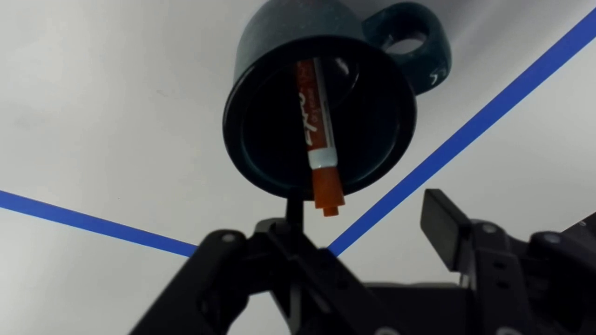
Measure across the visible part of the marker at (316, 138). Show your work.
Real span: about 1.6 cm
Opposite edges: (305, 140), (333, 136)
Span in the image = sqrt((333 - 305)^2 + (140 - 136)^2) = 28 px
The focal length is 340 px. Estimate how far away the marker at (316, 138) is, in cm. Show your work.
Distance from the camera = focal length * real span / span in the image = 340 * 1.6 / 28 = 19.4 cm
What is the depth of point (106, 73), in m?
0.238
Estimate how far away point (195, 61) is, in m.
0.239
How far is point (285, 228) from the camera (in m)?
0.122
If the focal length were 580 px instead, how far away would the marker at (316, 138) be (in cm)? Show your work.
Distance from the camera = focal length * real span / span in the image = 580 * 1.6 / 28 = 33.1 cm
